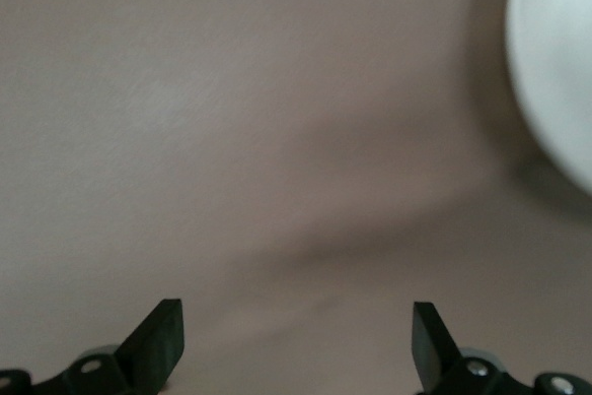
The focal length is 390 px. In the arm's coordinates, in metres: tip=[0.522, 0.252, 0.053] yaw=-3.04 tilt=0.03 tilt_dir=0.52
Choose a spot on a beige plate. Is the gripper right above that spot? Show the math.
Beige plate: at (567, 76)
Where the gripper would land: (310, 259)
Offset right in the picture ≈ 0.135 m
Offset up in the picture ≈ 0.099 m
Picture right, in the arm's axes = (cos(yaw), sin(yaw)) = (cos(-3.04), sin(-3.04)) = (-0.995, -0.101)
Picture up, in the arm's axes = (-sin(yaw), cos(yaw)) = (0.101, -0.995)
Move = offset right * picture right + offset up * picture up = 0.135 * (-0.995, -0.101) + 0.099 * (0.101, -0.995) = (-0.124, -0.112) m
Goal = tip + move = (0.522, 0.252) + (-0.124, -0.112) = (0.398, 0.140) m
Length of the move = sqrt((-0.124)^2 + (-0.112)^2) = 0.167 m
Lined up (within 0.02 m)? 0.167 >= 0.02, so no
